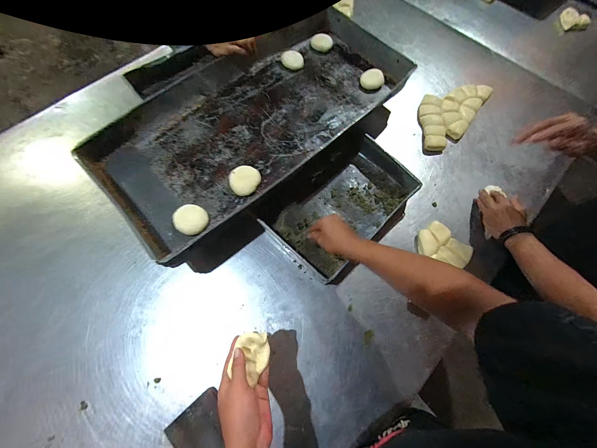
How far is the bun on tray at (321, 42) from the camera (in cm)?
77.6
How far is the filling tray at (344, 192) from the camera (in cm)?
63.4
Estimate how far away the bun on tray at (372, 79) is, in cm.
72.5
